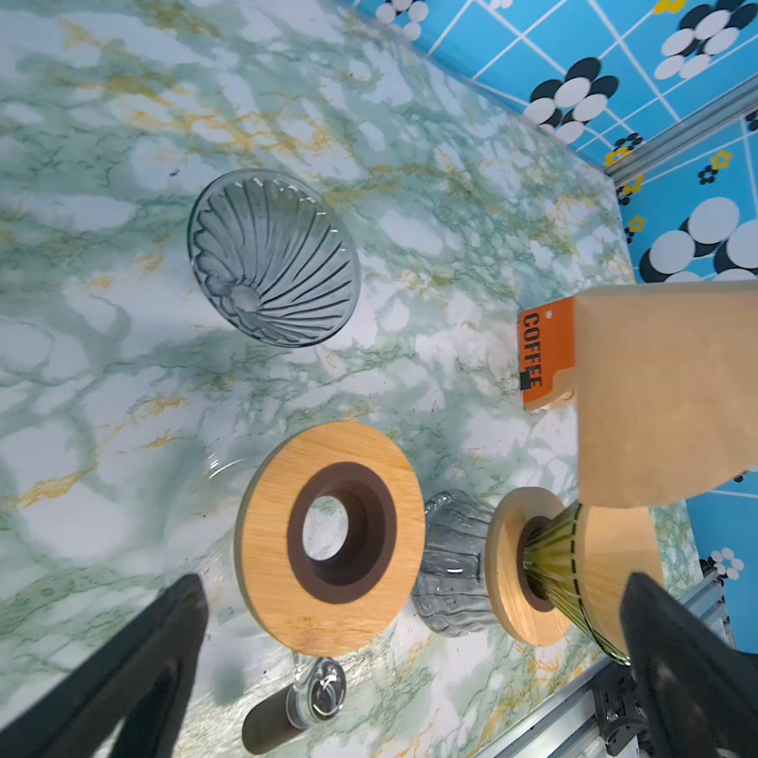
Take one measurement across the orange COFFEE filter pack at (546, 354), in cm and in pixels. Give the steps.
Actual size ≈ 11.4 cm
Edge pixels: (545, 305), (548, 406)
Size in the image = sqrt((548 - 545)^2 + (406 - 305)^2) = 101 px
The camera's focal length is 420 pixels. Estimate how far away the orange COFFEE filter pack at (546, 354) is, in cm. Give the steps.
Distance = focal length * actual size / size in the image = 420 * 11.4 / 101 = 47.4 cm
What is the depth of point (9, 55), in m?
0.27
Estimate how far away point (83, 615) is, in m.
0.23
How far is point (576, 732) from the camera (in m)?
0.44
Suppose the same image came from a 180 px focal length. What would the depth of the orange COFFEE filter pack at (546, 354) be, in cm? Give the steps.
Distance = focal length * actual size / size in the image = 180 * 11.4 / 101 = 20.3 cm
